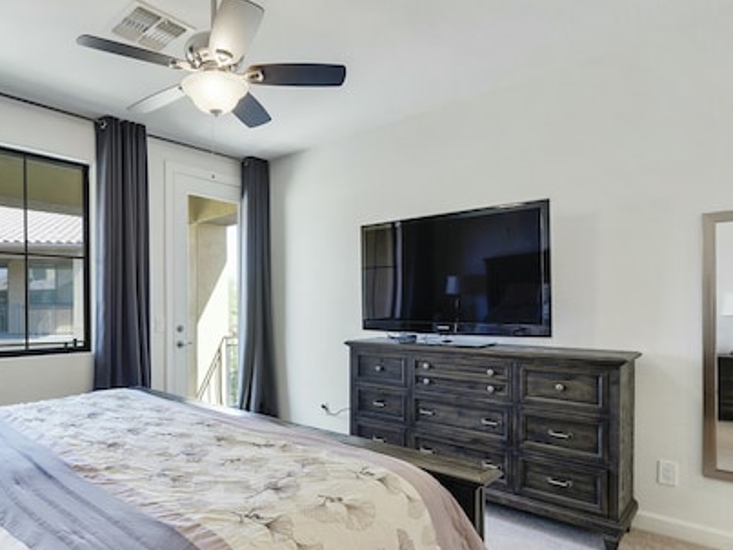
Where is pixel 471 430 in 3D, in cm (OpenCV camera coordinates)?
(59, 92, 305)

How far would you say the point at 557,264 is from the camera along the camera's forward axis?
3.37 metres

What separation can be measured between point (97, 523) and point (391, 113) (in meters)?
3.49

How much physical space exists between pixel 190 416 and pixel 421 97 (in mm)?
2680

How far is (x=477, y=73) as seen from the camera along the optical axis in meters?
3.36

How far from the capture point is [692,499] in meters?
2.91

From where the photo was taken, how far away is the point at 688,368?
2.96 metres

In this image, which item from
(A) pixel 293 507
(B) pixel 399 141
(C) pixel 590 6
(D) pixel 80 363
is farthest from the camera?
(B) pixel 399 141

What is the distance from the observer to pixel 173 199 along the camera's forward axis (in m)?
4.07

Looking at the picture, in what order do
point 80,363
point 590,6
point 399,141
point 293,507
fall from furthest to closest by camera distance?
1. point 399,141
2. point 80,363
3. point 590,6
4. point 293,507

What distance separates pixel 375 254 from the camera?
381cm

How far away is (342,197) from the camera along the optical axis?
173 inches

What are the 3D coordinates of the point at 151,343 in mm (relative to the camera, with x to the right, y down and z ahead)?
(-1725, 545, 3781)

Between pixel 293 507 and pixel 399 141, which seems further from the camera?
pixel 399 141

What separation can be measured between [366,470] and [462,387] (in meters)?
1.77

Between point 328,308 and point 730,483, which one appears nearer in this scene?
point 730,483

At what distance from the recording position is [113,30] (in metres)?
2.47

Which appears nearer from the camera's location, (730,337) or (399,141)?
(730,337)

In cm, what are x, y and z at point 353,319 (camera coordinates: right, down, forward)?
(-13, 38, 427)

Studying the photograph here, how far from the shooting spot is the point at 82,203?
11.7ft

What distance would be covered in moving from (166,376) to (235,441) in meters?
2.53

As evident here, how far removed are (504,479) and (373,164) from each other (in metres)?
2.51

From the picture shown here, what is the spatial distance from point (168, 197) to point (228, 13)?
2.50 meters
